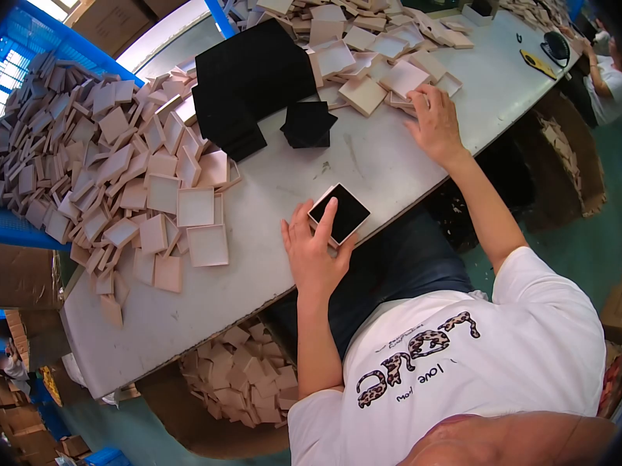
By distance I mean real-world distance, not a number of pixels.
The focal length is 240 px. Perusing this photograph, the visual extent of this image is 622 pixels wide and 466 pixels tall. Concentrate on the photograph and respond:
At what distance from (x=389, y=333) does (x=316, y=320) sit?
0.395 ft

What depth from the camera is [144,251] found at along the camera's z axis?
1.394 feet

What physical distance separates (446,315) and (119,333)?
756mm

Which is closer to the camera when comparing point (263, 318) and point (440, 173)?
point (440, 173)

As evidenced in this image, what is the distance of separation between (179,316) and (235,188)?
11.76 inches

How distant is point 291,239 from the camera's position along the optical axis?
39.8 centimetres

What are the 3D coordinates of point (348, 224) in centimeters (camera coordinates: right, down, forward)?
(6.0, -1.4, 38.6)

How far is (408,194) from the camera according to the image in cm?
40.9

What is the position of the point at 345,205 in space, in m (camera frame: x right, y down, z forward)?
(0.057, -0.046, 0.392)

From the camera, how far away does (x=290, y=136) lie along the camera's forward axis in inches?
15.13

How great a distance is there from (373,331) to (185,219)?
40.3 cm

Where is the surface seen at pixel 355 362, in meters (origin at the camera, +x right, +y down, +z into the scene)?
(0.070, 0.203, 0.332)

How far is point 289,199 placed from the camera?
436mm

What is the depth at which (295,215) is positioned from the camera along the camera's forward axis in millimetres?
399

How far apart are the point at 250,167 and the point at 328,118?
18.1 cm

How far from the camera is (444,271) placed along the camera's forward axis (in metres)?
0.455

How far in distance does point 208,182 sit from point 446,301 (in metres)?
0.485

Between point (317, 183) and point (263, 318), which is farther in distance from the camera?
point (263, 318)

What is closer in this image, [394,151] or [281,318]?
[394,151]

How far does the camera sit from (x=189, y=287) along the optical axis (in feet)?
1.441

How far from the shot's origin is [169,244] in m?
0.432
